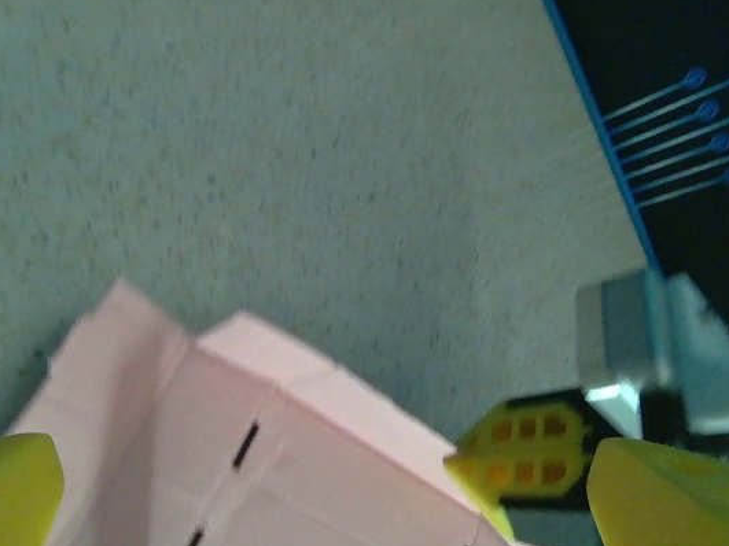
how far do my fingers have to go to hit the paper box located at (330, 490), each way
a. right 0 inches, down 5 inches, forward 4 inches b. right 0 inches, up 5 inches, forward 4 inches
a

